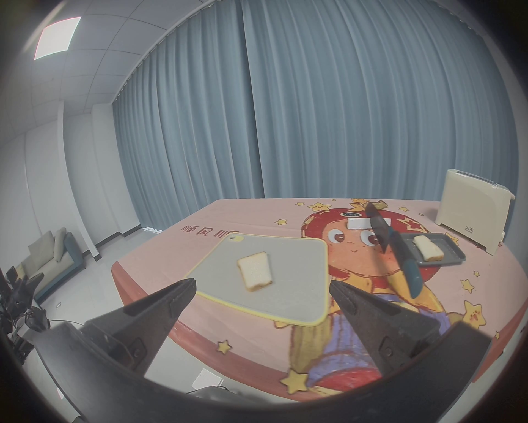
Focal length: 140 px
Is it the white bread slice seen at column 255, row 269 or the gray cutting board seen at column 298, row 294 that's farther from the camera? The white bread slice
